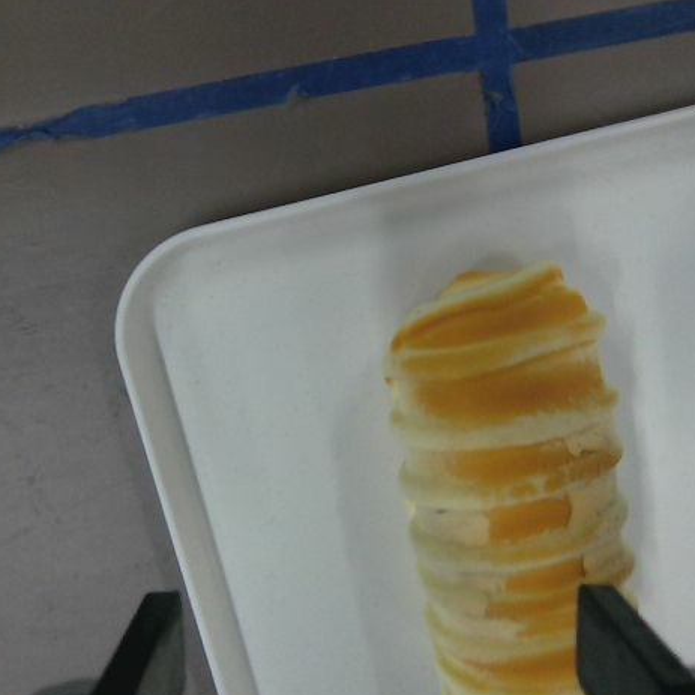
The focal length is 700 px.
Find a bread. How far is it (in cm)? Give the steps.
Position in the image: (515, 490)
Edge pixels: (406, 506), (617, 484)
Size in the image = √((617 − 406)² + (506 − 484)²) = 212 px
Real size ≈ 6.1 cm
Distance from the camera = focal length × real size / size in the image = 700 × 6.1 / 212 = 20.1 cm
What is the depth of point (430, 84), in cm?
21.1
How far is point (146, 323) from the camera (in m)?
0.223
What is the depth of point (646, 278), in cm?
22.0
